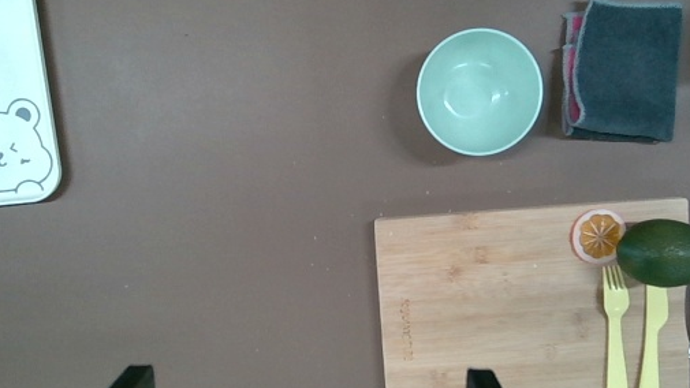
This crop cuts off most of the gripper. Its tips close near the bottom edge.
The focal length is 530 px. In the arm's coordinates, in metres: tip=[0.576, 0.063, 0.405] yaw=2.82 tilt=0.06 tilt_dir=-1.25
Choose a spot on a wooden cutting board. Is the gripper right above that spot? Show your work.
Wooden cutting board: at (488, 290)
Going straight down, the gripper lands at: (350, 218)
Error right in the image: about 0.145 m
Error up in the image: about -0.076 m
Image right, in the arm's axes = (cos(yaw), sin(yaw)) = (cos(2.82), sin(2.82)) = (-0.949, 0.316)
Image up, in the arm's axes = (-sin(yaw), cos(yaw)) = (-0.316, -0.949)
Move = error right * image right + error up * image up = 0.145 * (-0.949, 0.316) + (-0.076) * (-0.316, -0.949) = (-0.114, 0.118) m
New position = tip + move = (0.576, 0.063) + (-0.114, 0.118) = (0.462, 0.181) m
Length of the move = sqrt((-0.114)^2 + 0.118^2) = 0.164 m
Lined up (within 0.02 m)? 0.164 >= 0.02, so no
